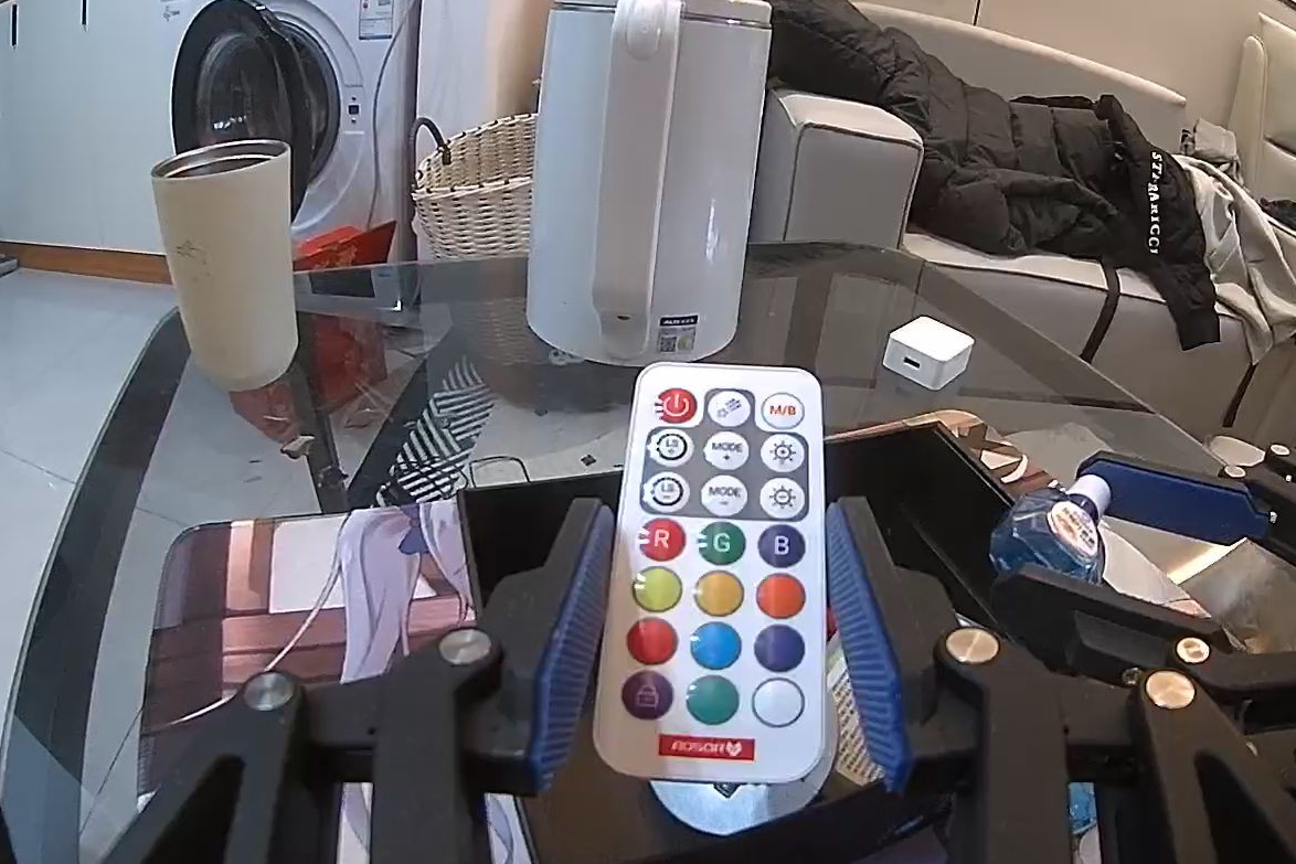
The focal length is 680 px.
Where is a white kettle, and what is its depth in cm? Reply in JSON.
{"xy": [655, 78], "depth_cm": 28.5}
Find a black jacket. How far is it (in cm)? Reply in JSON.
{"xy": [1029, 173], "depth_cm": 105.2}
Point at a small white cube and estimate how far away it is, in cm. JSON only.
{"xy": [924, 352], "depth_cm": 43.1}
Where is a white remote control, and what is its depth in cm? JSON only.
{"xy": [710, 681], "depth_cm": 10.5}
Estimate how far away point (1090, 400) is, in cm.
45.0
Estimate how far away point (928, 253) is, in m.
0.98
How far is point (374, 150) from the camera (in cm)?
106.9
